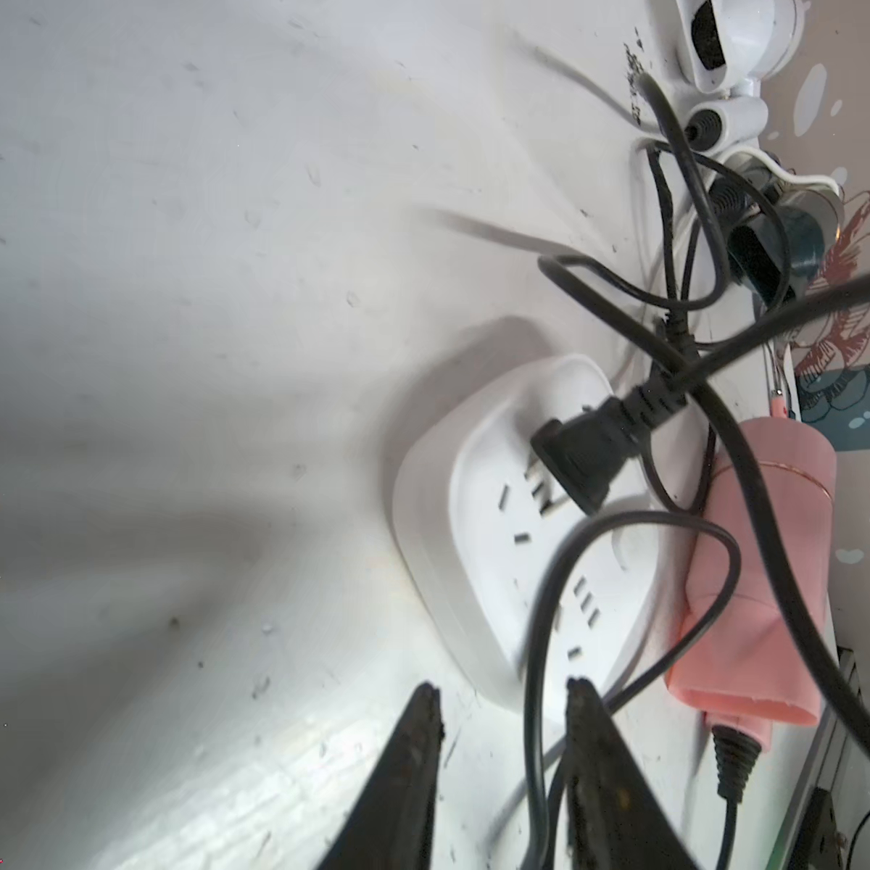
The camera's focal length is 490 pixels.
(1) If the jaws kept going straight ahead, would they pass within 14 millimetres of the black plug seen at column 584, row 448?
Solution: No
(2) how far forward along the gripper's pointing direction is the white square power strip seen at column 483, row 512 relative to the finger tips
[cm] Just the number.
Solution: 4.7
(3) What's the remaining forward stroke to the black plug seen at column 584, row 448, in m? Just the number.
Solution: 0.054
